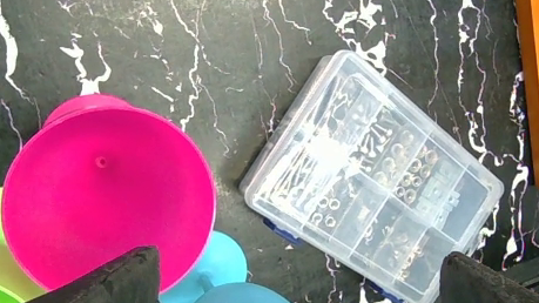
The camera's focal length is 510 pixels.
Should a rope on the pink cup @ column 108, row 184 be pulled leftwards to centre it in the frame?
no
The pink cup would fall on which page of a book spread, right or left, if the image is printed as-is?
left
